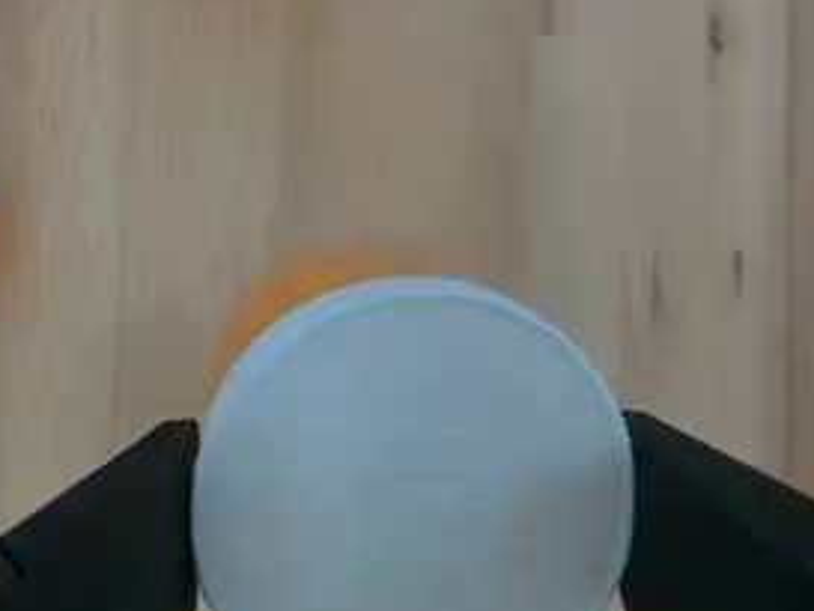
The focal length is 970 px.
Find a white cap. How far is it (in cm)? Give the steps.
Position in the image: (412, 481)
Endpoints: (195, 503), (630, 503)
Size in pixels = 630 - 195 = 435 px
True size ~ 4.3 cm
Distance from the camera = focal length * true size / size in pixels = 970 * 4.3 / 435 = 9.6 cm
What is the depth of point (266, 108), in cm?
17.7
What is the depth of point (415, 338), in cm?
9.2
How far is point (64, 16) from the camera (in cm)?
18.0
